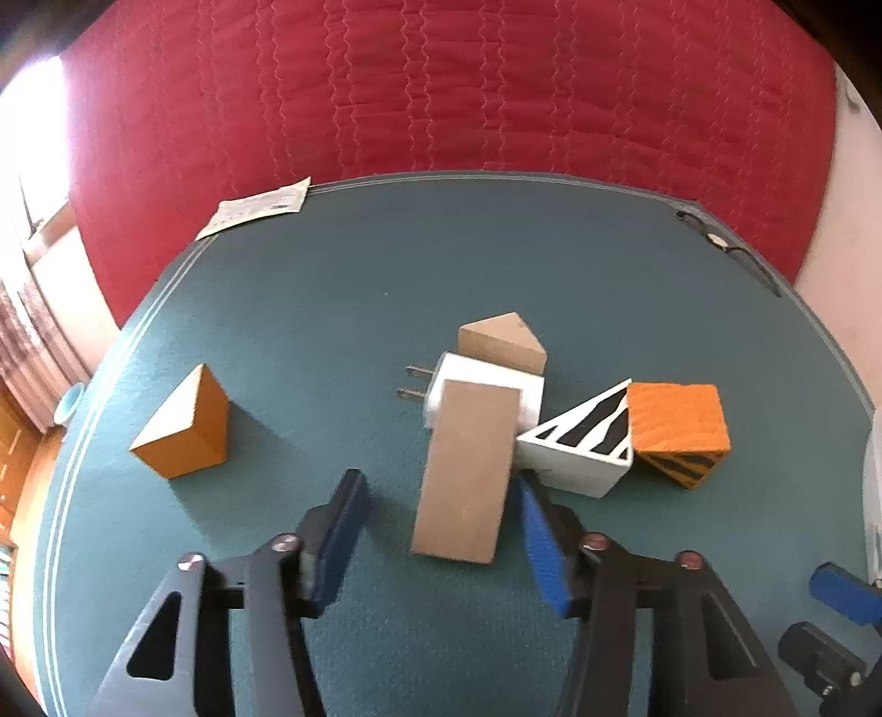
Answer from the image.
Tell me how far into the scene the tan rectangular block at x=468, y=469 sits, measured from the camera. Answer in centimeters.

around 10.5 cm

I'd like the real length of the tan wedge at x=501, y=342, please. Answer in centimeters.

around 3.6 cm

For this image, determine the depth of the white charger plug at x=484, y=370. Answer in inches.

around 5.3 in

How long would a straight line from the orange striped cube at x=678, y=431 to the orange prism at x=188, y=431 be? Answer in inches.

around 7.5 in

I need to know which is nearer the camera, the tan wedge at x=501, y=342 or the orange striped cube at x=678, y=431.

the orange striped cube

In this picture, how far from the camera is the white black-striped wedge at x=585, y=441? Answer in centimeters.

around 10.6 cm

